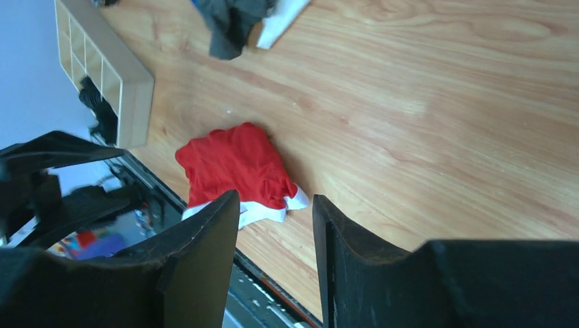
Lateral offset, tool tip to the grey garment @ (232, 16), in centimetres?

I'd say 5.0 cm to the left.

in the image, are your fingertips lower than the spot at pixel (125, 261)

No.

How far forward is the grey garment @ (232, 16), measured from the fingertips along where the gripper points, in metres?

0.223 m forward.

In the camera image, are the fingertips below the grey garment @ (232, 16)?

Yes.

